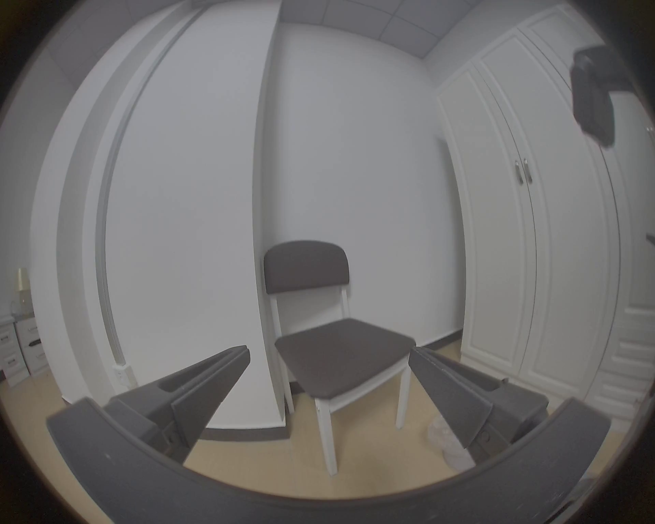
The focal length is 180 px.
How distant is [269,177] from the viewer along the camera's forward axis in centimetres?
77.6

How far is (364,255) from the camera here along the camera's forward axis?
35.68 inches

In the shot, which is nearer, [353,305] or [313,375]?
[313,375]

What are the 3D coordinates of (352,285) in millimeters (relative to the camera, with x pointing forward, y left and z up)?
(894, -131, -116)

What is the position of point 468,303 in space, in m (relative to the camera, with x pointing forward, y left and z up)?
(0.826, -0.809, -0.235)

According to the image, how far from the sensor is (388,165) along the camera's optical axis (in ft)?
3.078

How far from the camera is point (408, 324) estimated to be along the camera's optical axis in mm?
999

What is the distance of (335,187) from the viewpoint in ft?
2.819

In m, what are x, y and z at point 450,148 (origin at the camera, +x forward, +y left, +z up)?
(0.809, -0.741, 0.686)

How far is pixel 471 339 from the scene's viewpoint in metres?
0.800

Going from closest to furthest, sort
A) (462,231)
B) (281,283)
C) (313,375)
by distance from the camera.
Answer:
1. (313,375)
2. (281,283)
3. (462,231)

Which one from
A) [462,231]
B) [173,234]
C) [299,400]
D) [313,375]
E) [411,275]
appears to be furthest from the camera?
[462,231]

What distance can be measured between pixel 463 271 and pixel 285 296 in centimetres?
127.1

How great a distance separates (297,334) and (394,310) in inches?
23.54

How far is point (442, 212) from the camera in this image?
1055 millimetres

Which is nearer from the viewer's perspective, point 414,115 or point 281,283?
point 281,283

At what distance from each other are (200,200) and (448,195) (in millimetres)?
1439

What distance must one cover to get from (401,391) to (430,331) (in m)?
0.683

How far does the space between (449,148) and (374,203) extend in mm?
614

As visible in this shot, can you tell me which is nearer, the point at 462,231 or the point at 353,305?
the point at 353,305

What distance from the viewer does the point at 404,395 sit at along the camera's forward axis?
524 millimetres

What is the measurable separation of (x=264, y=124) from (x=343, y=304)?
1023 mm

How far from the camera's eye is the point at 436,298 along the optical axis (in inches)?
41.55
